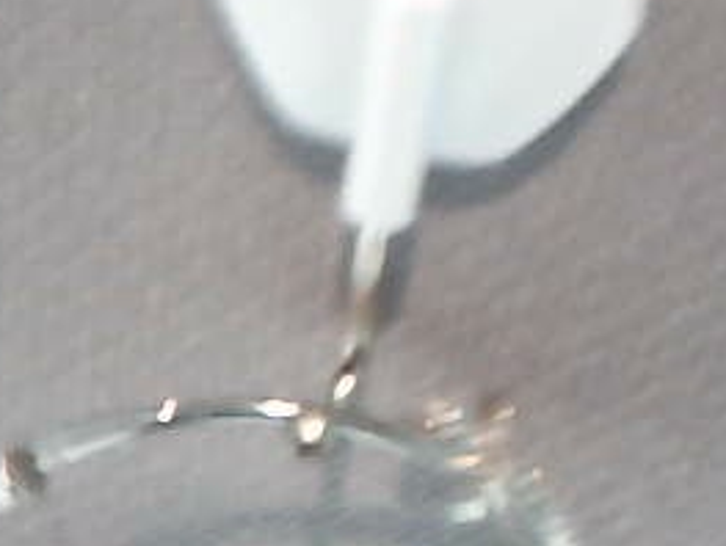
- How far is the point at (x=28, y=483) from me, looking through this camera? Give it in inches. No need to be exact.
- 5 in
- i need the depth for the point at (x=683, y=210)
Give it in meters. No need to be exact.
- 0.09 m
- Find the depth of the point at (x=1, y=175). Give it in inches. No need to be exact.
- 4 in
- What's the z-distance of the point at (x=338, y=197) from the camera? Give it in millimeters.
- 99 mm
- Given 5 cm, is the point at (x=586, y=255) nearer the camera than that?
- No
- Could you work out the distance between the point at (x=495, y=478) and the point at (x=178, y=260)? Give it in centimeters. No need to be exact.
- 3 cm
